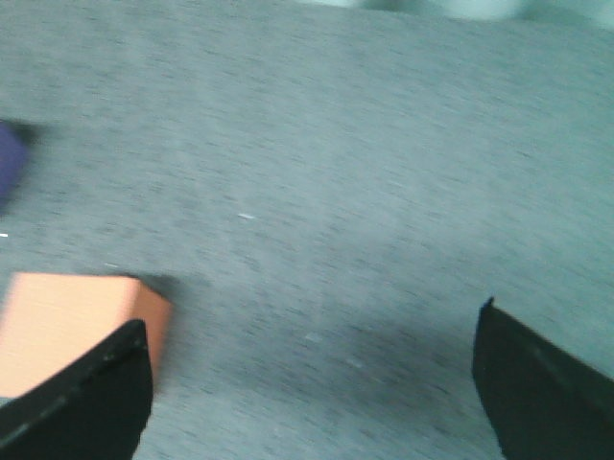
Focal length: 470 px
**Question:** If someone wants the gripper to touch the orange cube at (x=56, y=315), which way, right or left, should they move it in the camera's view?
**Answer:** Left

**Question:** Suppose the orange cube at (x=56, y=315) was the goal and the gripper had been traveling to the left as the camera sees it. Has it stopped short or overshot?
**Answer:** Stopped short

**Question:** If a conveyor moved the purple cube at (x=15, y=149) sideways until it reached the gripper, would it carry the purple cube at (x=15, y=149) right or left in the camera image?
**Answer:** Right

